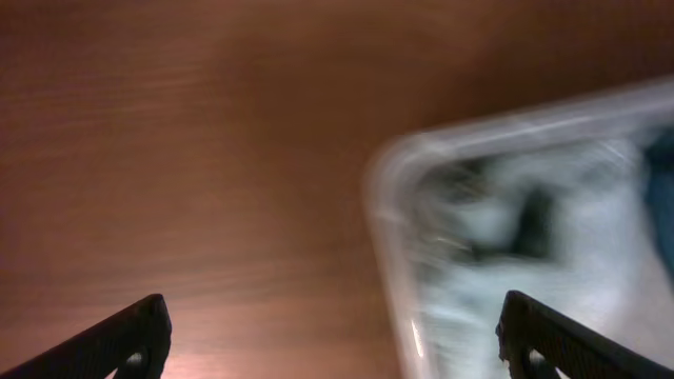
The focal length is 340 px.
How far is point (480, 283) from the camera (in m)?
0.298
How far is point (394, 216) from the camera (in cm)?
29.9
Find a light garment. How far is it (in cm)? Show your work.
Location: (579, 279)
Opposite edges: (418, 275), (650, 248)
Apparent size = √((650 − 418)² + (275 − 248)²) = 234 px
True size ≈ 20.1 cm
Depth = focal length × true size ÷ apparent size = 340 × 20.1 ÷ 234 = 29.2 cm
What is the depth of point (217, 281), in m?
0.307
